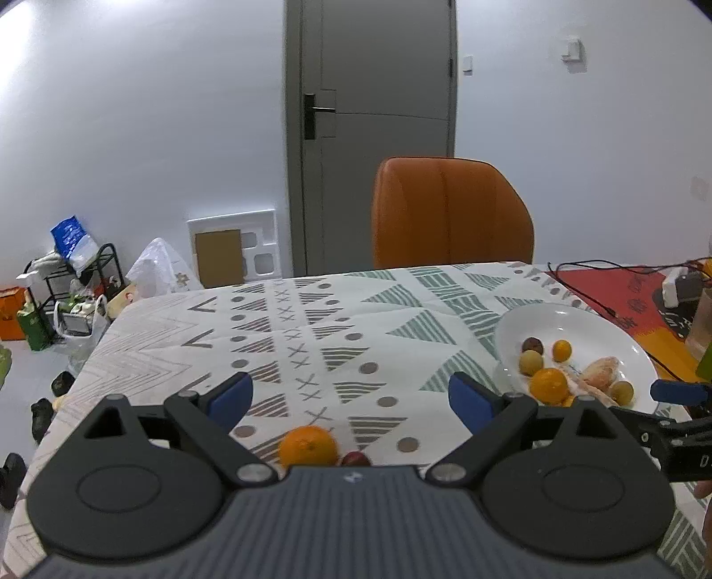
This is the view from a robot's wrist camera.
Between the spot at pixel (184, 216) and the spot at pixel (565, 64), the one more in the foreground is the spot at pixel (565, 64).
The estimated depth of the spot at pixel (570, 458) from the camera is 56 millimeters.
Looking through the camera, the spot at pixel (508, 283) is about 480 millimeters away.
